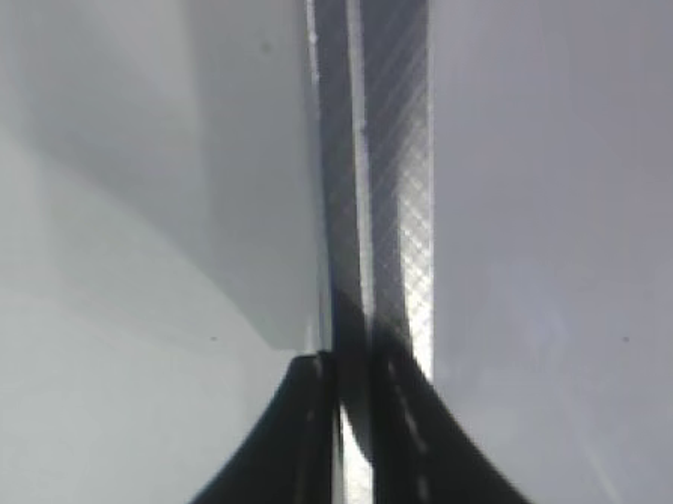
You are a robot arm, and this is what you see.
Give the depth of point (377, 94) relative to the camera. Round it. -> 4 in.
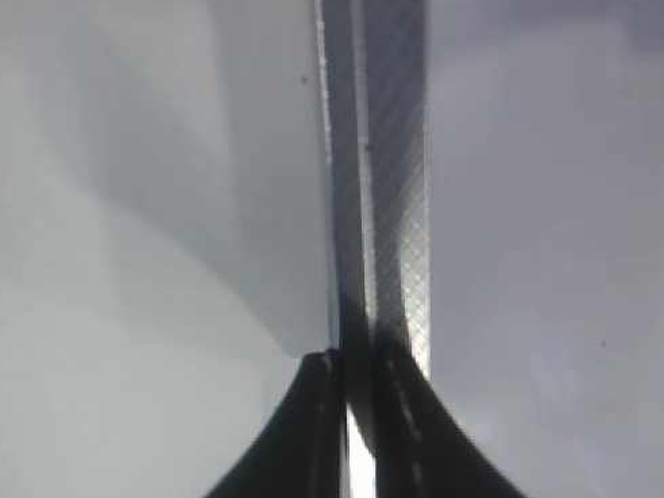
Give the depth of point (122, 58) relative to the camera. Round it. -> 4 in.
